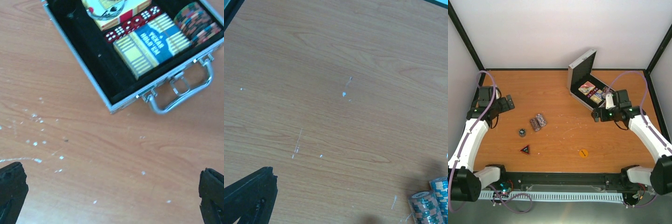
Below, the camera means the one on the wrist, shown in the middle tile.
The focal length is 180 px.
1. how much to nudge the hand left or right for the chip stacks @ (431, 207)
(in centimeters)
Probably 9.3 cm right.
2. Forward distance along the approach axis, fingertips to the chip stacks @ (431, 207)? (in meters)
That'd be 0.097 m.
